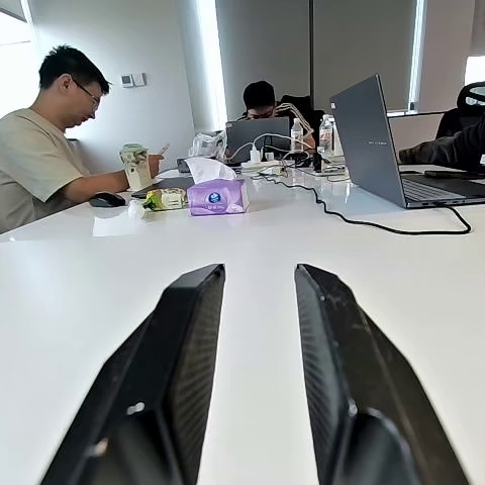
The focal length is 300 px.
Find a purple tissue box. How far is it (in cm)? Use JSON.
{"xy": [213, 197], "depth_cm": 65.3}
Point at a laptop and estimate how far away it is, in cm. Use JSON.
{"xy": [360, 106], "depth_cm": 63.5}
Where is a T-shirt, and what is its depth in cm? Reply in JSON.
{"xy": [31, 161], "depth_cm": 88.7}
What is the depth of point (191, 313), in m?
0.068
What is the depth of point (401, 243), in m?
0.436
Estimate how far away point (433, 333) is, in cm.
25.2
